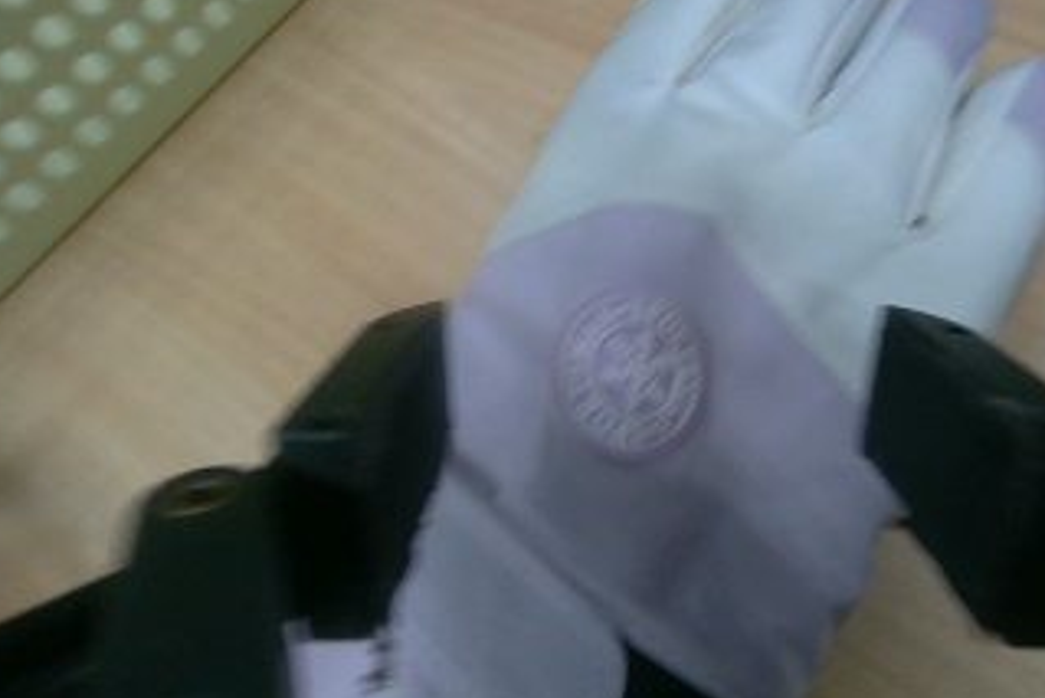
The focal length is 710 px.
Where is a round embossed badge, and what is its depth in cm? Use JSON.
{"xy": [630, 362], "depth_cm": 12.6}
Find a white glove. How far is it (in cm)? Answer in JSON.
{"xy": [781, 185], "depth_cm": 13.9}
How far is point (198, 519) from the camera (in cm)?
6.3
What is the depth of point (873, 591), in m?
0.172
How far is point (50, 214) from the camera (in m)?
0.238
